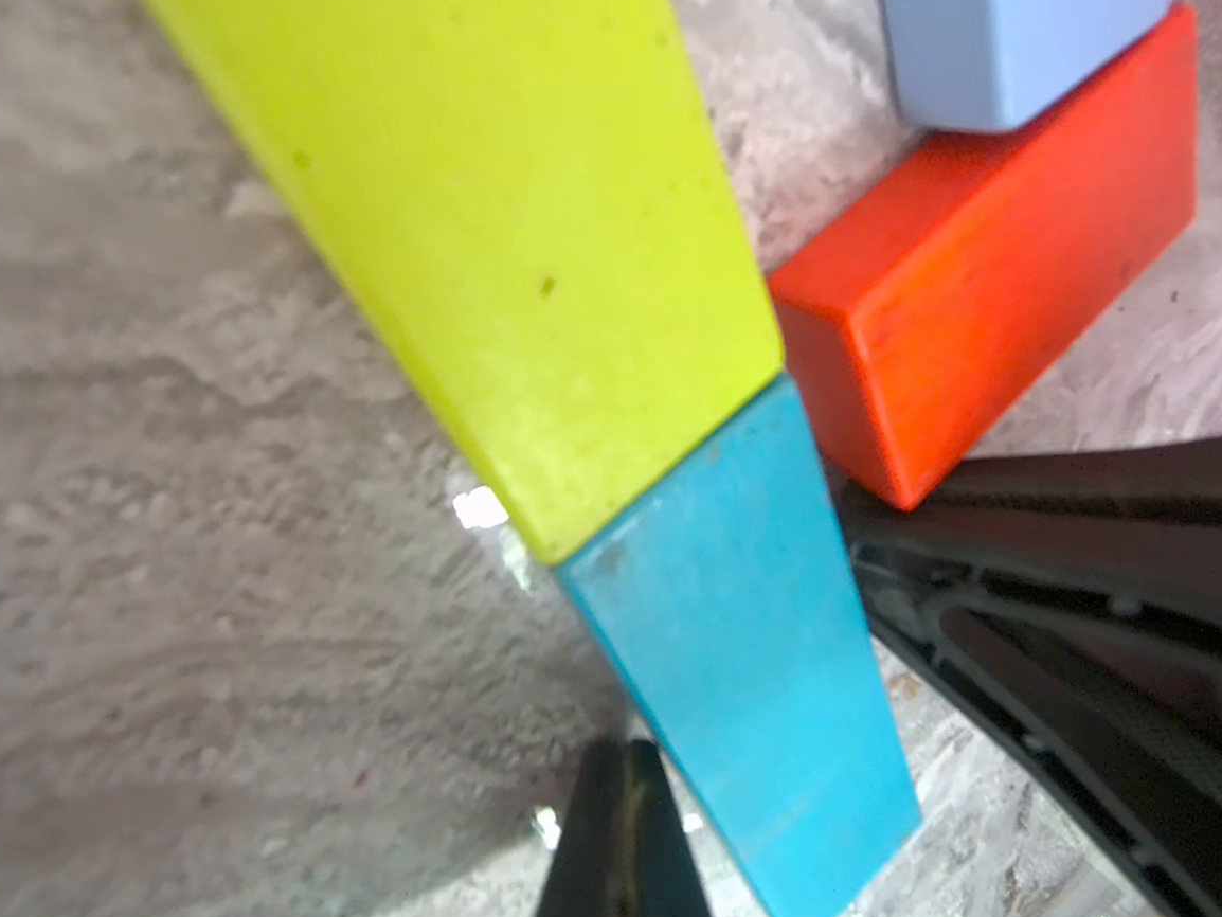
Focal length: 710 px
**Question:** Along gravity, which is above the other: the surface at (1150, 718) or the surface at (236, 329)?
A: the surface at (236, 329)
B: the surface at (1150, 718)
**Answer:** B

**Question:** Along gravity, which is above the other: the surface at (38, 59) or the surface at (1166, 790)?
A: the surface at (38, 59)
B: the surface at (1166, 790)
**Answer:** B

